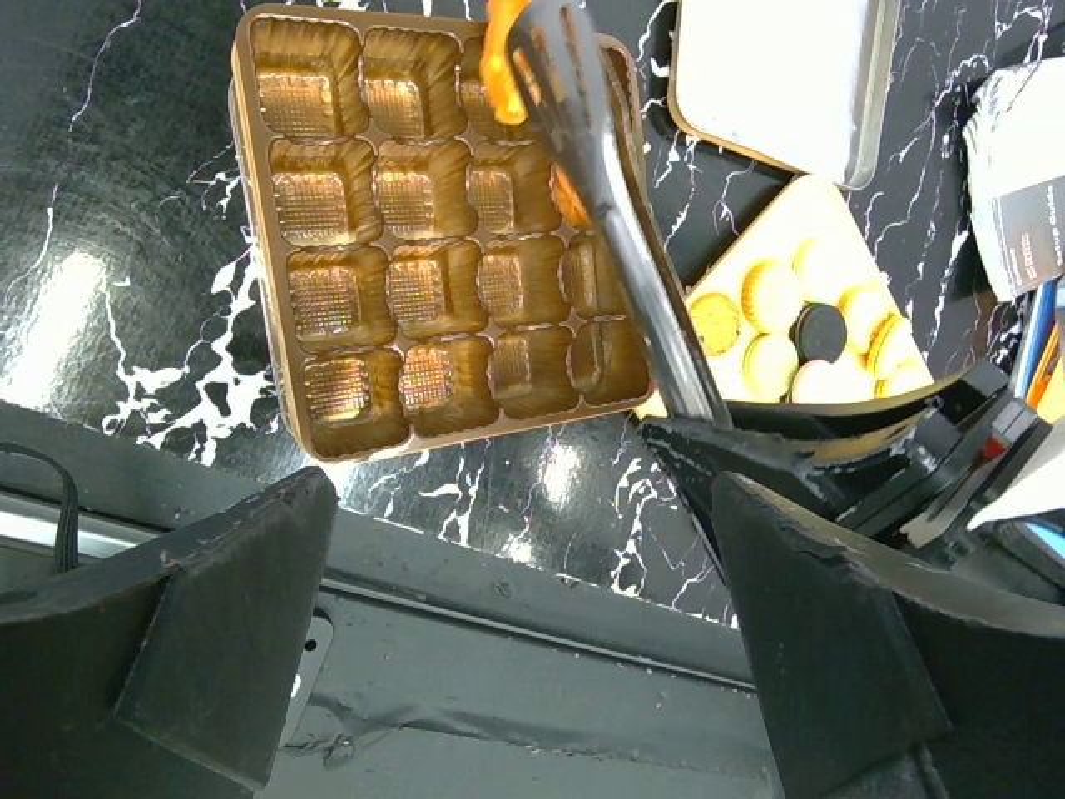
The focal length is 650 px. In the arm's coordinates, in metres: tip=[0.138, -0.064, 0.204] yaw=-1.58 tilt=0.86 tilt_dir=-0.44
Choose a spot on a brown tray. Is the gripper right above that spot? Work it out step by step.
Brown tray: pixel (441, 312)
Going straight down, the gripper lands at: (363, 408)
Offset right in the image ~ 0.041 m
Offset up in the image ~ 0.047 m
Image right, in the arm's axes = (cos(yaw), sin(yaw)) = (cos(-1.58), sin(-1.58)) = (-0.009, -1.000)
Image up, in the arm's axes = (-sin(yaw), cos(yaw)) = (1.000, -0.009)
Move = offset right * image right + offset up * image up = 0.041 * (-0.009, -1.000) + 0.047 * (1.000, -0.009) = (0.047, -0.041) m
New position = tip + move = (0.138, -0.064) + (0.047, -0.041) = (0.185, -0.105) m
Distance to move = sqrt(0.047**2 + (-0.041)**2) = 0.062 m
Lined up (within 0.02 m)? 0.062 >= 0.02, so no
